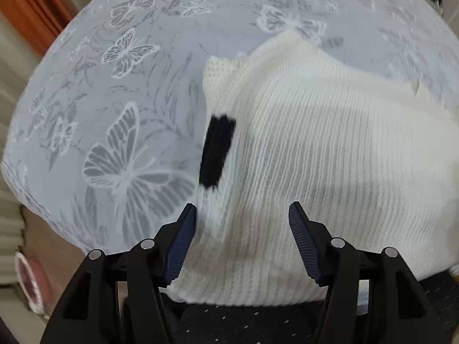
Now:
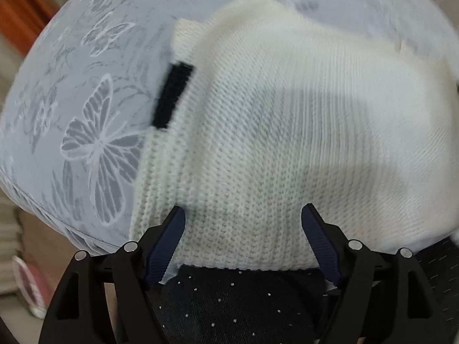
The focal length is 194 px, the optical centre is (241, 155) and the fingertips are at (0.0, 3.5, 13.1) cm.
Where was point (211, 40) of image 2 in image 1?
[246, 87]
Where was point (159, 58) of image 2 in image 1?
[187, 93]
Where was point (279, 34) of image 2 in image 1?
[310, 82]
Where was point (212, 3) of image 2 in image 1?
[240, 34]
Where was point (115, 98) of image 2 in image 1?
[142, 130]
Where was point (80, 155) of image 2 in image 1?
[105, 184]
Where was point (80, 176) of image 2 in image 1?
[105, 205]
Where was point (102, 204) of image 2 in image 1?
[130, 235]
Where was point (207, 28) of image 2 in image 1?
[242, 72]
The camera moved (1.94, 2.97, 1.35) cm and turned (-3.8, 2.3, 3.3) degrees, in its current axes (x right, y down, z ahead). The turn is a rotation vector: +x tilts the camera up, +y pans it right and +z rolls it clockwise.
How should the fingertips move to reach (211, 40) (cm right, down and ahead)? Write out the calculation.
Match in image 1: (246, 87)
Lens distortion: too large to triangulate
Depth by eye ~ 14.7 cm
Right of the camera ~ -2.7 cm
Down from the camera ~ -10.0 cm
Offset = (right, down, depth) - fingertips = (-2.7, -10.0, 14.7) - (0.0, 3.5, 13.1) = (-2.7, -13.5, 1.6) cm
If I closed now, would that point be between the fingertips? no
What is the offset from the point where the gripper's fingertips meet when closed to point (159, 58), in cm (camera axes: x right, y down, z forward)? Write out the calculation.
Match in image 1: (187, 93)
Lens distortion: too large to triangulate
Depth by eye ~ 18.5 cm
Right of the camera ~ -9.4 cm
Down from the camera ~ -11.0 cm
Offset = (right, down, depth) - fingertips = (-9.4, -11.0, 18.5) - (0.0, 3.5, 13.1) = (-9.4, -14.5, 5.4) cm
If I closed now, would that point be between the fingertips? no
